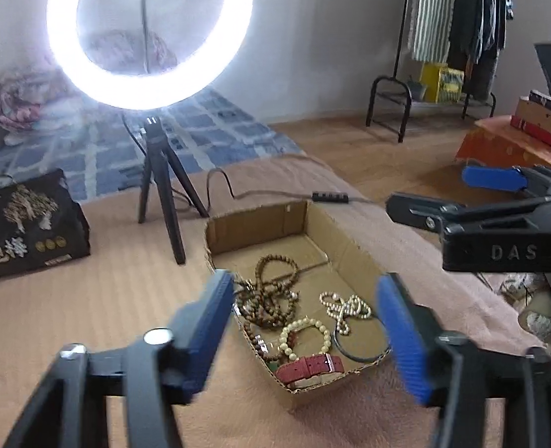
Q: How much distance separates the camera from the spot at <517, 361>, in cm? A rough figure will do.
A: Maybe 6 cm.
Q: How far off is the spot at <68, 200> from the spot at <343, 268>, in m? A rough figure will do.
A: 0.40 m or so.
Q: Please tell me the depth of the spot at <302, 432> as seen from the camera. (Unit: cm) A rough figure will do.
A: Its depth is about 24 cm.
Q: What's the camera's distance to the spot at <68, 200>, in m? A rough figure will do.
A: About 0.37 m.
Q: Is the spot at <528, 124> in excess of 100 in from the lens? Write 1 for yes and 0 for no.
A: 0
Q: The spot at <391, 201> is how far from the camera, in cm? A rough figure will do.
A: It's about 17 cm away.
